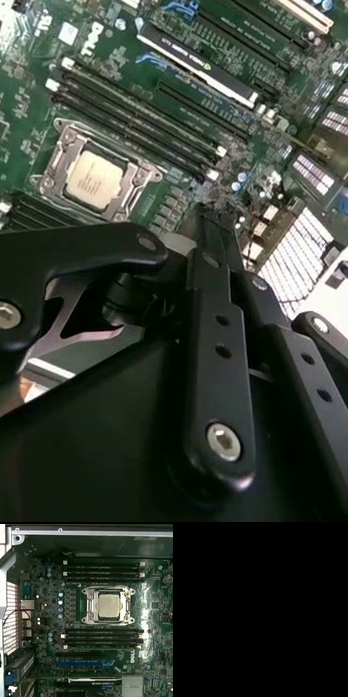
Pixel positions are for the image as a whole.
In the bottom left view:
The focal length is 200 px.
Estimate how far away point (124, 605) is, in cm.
38.2
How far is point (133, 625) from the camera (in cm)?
39.0
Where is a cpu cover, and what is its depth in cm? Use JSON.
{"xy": [108, 589], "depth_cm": 38.0}
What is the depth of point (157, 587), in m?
0.386
